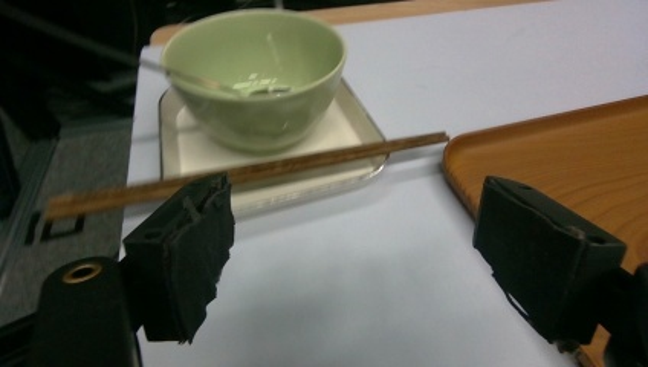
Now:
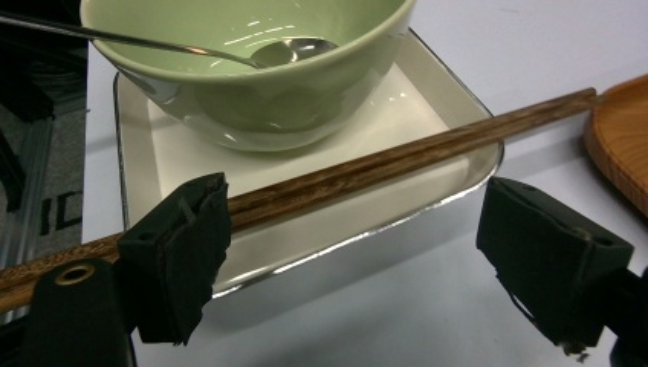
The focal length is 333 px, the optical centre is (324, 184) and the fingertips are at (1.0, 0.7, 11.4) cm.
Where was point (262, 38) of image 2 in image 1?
[257, 87]
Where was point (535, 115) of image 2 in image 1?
[408, 143]
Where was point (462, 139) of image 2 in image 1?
[363, 150]
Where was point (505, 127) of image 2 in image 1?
[389, 147]
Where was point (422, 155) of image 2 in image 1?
[339, 156]
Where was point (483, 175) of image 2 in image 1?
[374, 169]
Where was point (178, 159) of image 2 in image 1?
[194, 152]
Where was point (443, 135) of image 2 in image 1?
[352, 146]
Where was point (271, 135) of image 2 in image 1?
[254, 136]
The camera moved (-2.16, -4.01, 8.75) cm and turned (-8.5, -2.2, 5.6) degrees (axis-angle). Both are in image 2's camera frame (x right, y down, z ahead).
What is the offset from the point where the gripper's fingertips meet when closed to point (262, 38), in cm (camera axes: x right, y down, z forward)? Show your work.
Same point in image 1: (257, 87)
Lens distortion: small
Without the rotation = (257, 87) rotated by (8.5, 2.2, -5.6) degrees = (255, 39)
Shift in x = 255 - 262 = -7 px, too small to triangulate
Depth: about 17.8 cm
Right of the camera = (x - centre x) * depth / focal length = (262 - 324) * 17.8 / 333 = -3.3 cm
Down from the camera = (y - centre y) * depth / focal length = (38 - 184) * 17.8 / 333 = -7.8 cm
From the fingertips = (right, down, depth) - fingertips = (-3.3, -7.8, 17.8) - (1.0, 0.7, 11.4) = (-4.3, -8.5, 6.4) cm
Would the fingertips close on that exact spot? no
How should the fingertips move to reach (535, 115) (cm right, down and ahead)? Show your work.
Same point in image 1: (408, 143)
Lens distortion: small
Without the rotation = (408, 143) rotated by (8.5, 2.2, -5.6) degrees = (418, 82)
Shift in x = 418 - 535 = -117 px
Pixels from centre = 418 - 324 = 94 px
Depth = (focal length * move right - pixels from centre * move ahead) / shift = (333 * (-2.16) - 94 * 8.75) / (-117) = (-719.28 - 822.5) / (-117) = -1541.78 / (-117) = 13.2 cm
Right of the camera: about 8.5 cm
Down from the camera: about -2.8 cm
From the fingertips = (right, down, depth) - fingertips = (8.5, -2.8, 13.2) - (1.0, 0.7, 11.4) = (7.5, -3.5, 1.8) cm
Would the fingertips close on that exact spot? no
